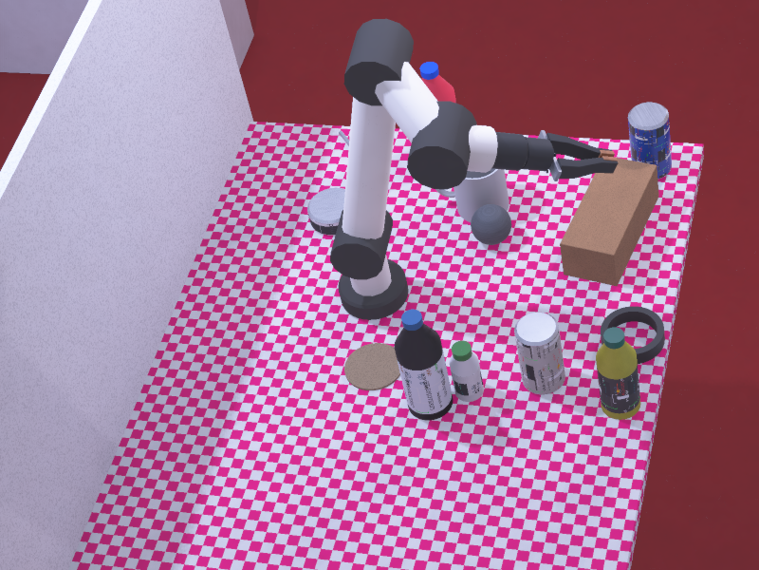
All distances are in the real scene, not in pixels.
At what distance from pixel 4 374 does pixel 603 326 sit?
0.924 meters

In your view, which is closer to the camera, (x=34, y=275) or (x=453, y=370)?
(x=34, y=275)

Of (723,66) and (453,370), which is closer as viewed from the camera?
(453,370)

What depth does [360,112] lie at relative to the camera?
2649mm

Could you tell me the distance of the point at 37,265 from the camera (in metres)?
2.553

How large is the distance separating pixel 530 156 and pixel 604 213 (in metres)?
0.372

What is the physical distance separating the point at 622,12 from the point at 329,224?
5.996 feet

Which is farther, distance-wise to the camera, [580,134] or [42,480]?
[580,134]

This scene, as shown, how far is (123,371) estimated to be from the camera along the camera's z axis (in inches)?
112.71

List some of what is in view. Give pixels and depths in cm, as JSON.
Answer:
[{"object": "can", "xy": [540, 352], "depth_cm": 272.3}, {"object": "coaster", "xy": [372, 367], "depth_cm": 288.5}]

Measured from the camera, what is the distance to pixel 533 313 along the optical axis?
2748 mm

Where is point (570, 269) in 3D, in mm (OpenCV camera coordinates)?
(304, -25, 2938)

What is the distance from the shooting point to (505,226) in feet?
9.795

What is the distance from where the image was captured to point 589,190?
2.971 m

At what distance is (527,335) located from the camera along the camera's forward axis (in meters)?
2.722

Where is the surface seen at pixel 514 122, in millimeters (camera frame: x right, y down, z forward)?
(326, -393, 4453)

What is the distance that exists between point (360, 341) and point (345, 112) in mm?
1723

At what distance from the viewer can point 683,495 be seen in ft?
11.973
